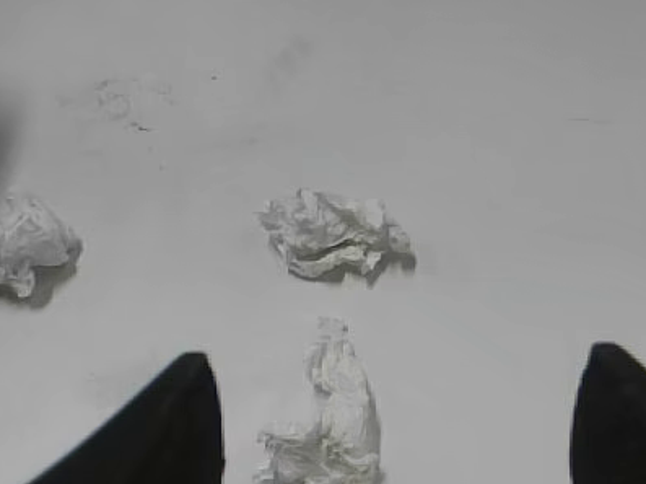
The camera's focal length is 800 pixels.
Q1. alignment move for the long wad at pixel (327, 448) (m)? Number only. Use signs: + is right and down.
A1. (-0.026, 0.120)

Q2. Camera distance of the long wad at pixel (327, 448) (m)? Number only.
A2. 0.300

